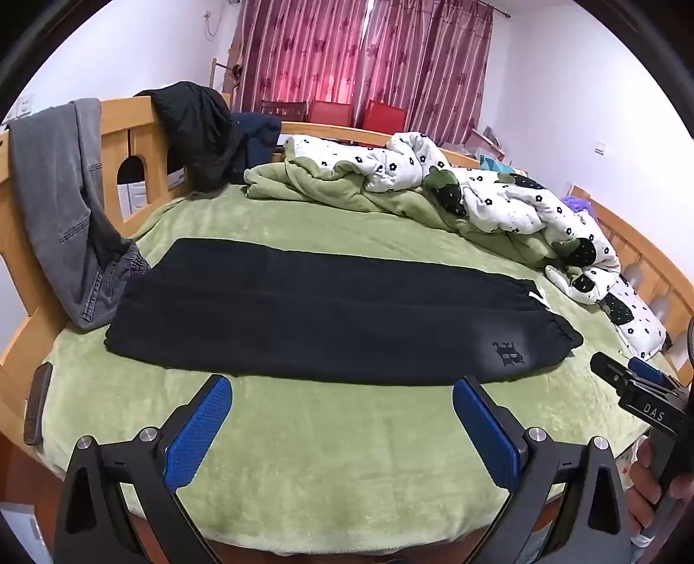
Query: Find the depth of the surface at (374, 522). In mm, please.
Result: 212 mm, roughly.
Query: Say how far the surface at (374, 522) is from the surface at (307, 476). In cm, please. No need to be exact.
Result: It's about 9 cm.
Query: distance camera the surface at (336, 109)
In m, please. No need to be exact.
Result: That's 1.85 m.
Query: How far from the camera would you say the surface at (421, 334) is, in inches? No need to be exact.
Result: Roughly 16 in.
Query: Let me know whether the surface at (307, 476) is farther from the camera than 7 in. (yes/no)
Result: Yes.
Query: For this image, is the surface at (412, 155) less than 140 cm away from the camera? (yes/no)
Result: Yes.
